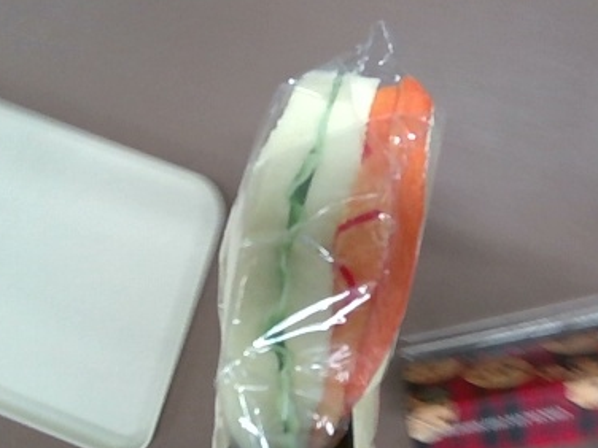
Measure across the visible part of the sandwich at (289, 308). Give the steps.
True size ≈ 4.4 cm
Edges: (219, 293), (398, 333)
Size in pixels = √((398 − 219)² + (333 − 293)²) = 183 px
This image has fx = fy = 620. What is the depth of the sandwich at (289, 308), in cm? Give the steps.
Distance from the camera = focal length × true size ÷ size in pixels = 620 × 4.4 ÷ 183 = 14.9 cm
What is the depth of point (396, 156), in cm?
15.8
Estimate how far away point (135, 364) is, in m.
0.537
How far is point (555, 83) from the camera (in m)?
0.477
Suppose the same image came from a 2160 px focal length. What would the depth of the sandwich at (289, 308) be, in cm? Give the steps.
Distance from the camera = focal length × true size ÷ size in pixels = 2160 × 4.4 ÷ 183 = 51.9 cm
